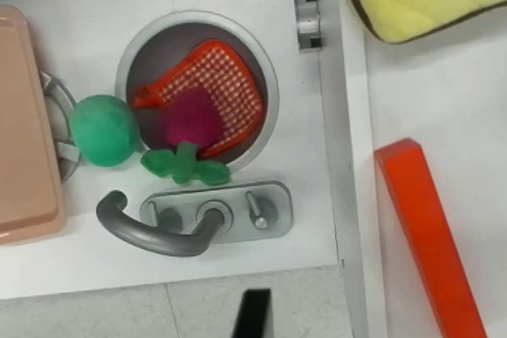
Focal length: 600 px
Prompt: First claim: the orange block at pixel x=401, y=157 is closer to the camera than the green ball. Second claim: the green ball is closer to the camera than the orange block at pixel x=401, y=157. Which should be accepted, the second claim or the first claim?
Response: the first claim

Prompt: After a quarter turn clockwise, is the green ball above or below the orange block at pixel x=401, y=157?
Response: above

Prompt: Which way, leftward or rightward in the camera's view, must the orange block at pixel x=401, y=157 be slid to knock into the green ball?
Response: leftward

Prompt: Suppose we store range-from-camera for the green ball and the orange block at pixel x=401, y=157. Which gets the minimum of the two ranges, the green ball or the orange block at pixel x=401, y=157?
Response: the orange block

